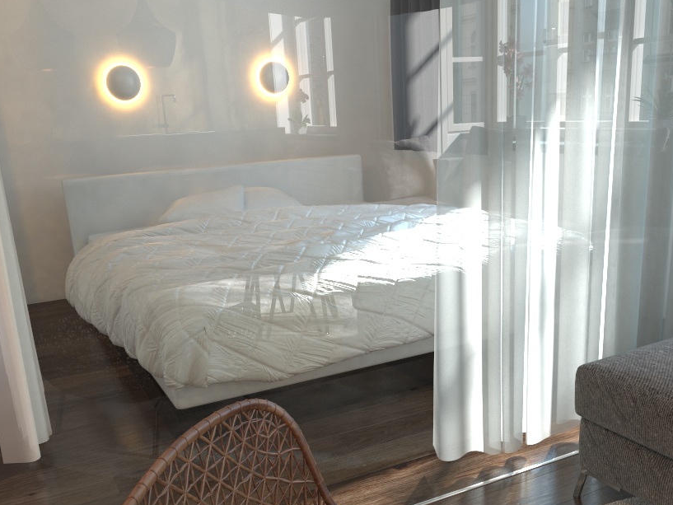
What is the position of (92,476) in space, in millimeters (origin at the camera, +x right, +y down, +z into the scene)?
(-535, 491, 1574)

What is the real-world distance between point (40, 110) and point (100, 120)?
11 cm

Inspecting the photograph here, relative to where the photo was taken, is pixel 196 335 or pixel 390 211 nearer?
pixel 196 335

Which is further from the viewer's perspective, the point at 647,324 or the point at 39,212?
the point at 647,324

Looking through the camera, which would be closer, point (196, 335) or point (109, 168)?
point (109, 168)

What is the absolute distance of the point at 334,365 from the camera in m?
1.80

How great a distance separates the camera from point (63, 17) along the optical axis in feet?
4.70

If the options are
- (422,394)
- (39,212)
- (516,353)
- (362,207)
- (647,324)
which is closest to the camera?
(39,212)

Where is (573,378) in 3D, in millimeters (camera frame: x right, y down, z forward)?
(722, 382, 2167)

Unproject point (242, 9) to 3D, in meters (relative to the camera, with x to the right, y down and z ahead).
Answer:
(-0.19, -0.50, 1.57)

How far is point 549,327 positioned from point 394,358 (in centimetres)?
52

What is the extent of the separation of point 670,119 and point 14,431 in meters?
2.21

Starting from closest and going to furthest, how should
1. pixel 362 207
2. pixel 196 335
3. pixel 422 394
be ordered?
pixel 196 335 < pixel 362 207 < pixel 422 394

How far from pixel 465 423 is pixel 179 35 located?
1.24 m

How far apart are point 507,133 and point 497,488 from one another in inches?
39.3

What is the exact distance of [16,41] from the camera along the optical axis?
1.40m

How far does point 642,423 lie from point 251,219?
104 centimetres

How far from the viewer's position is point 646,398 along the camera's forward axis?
1.69 m

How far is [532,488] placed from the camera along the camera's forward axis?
2.04 metres

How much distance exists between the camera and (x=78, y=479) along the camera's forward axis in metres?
1.56

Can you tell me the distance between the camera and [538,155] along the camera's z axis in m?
1.97

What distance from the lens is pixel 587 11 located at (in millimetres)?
1967

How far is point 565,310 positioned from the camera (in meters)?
2.11
